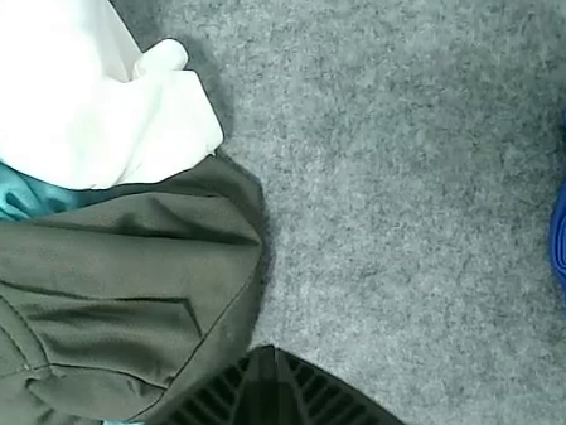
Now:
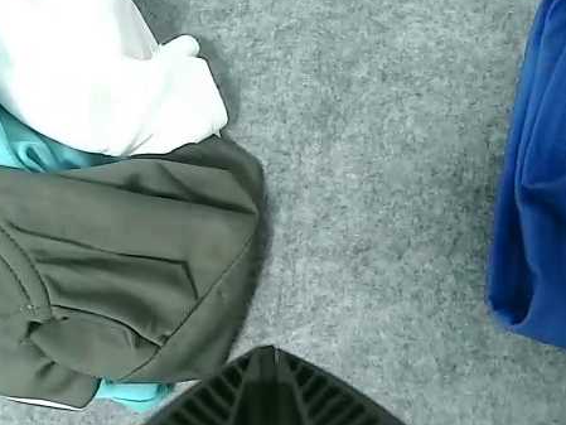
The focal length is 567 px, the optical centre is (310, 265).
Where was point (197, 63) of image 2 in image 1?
[185, 78]
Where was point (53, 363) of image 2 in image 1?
[54, 411]
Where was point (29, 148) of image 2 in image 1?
[8, 193]
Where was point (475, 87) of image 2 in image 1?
[491, 98]
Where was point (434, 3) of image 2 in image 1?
[447, 0]
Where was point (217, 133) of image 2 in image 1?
[212, 152]
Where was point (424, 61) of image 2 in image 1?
[436, 67]
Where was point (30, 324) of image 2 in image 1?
[28, 380]
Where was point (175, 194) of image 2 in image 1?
[171, 231]
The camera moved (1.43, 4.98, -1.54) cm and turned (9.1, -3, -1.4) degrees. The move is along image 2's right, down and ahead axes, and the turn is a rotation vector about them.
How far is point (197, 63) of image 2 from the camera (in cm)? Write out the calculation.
In image 1: (185, 78)
Lens distortion: small
With the camera's turn undone = (185, 78) rotated by (-9.1, 3, 1.4) degrees = (223, 172)
Disparity in y = 172 − 63 = 109 px
Pixels from centre = 172 − 265 = -93 px
Depth = (focal length × move down − pixels from centre × move ahead) ÷ disparity = (567 × 4.98 − (-93) × (-1.54)) ÷ 109 = (2823.66 − 143.22) ÷ 109 = 2680.44 ÷ 109 = 24.6 cm
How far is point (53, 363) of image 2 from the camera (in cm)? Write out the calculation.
In image 1: (54, 411)
Lens distortion: small
With the camera's turn undone = (54, 411) rotated by (-9.1, 3, 1.4) degrees = (72, 501)
Disparity in y = 501 − 363 = 138 px
Pixels from centre = 501 − 265 = 236 px
Depth = (focal length × move down − pixels from centre × move ahead) ÷ disparity = (567 × 4.98 − 236 × (-1.54)) ÷ 138 = (2823.66 − (-363.44)) ÷ 138 = 3187.1 ÷ 138 = 23.1 cm
